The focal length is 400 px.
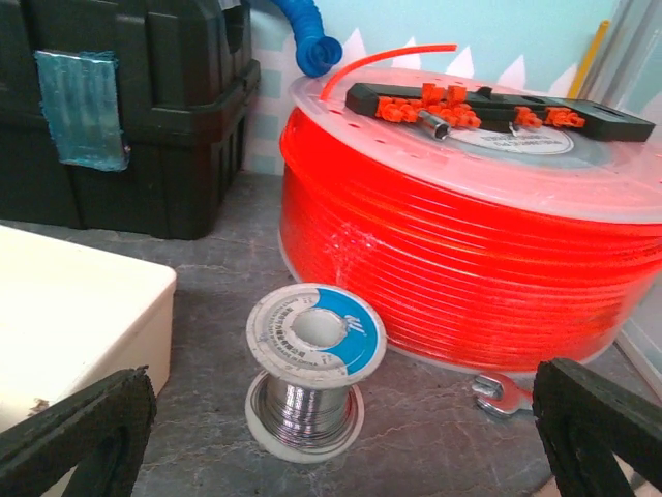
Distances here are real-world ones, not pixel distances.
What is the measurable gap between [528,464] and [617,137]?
26.3 centimetres

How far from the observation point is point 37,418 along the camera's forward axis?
0.07 meters

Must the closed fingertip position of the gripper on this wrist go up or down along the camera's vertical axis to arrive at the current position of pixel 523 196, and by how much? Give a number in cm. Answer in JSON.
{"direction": "up", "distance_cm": 5.8}

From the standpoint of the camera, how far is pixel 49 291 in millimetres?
207

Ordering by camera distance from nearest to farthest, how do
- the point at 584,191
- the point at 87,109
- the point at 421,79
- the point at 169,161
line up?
the point at 584,191 → the point at 87,109 → the point at 169,161 → the point at 421,79

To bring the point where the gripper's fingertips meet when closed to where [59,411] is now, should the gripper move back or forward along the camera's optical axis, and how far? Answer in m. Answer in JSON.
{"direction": "back", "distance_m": 0.026}

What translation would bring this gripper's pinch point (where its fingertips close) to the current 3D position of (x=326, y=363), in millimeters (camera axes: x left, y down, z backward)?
(2, 17, -74)

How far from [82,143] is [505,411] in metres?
0.31

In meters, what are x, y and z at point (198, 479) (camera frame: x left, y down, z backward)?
(0.059, 0.106, -0.181)

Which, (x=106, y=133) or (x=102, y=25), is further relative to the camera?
(x=106, y=133)

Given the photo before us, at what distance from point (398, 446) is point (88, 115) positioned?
270mm

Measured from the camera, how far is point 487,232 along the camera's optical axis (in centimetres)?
20.6

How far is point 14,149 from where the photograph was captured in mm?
275

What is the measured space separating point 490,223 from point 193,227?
22.4 cm

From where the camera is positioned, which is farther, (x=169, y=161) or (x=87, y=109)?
(x=169, y=161)

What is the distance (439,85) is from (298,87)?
0.556 ft

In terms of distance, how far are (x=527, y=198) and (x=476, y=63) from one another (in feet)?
1.02

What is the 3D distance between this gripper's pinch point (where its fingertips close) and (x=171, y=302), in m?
0.12

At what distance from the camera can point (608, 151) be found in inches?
11.60

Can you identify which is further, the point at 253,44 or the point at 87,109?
the point at 253,44

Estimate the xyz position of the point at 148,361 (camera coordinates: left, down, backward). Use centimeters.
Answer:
(8.3, 5.3, -18.5)

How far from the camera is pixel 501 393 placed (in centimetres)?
23.9

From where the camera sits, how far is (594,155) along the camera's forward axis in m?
0.28

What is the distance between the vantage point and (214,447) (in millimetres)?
194

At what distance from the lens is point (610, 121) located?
1.016 ft

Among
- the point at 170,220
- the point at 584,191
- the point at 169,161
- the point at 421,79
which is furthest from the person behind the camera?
the point at 421,79

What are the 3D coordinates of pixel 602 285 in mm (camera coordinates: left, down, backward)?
(-157, 22, -227)
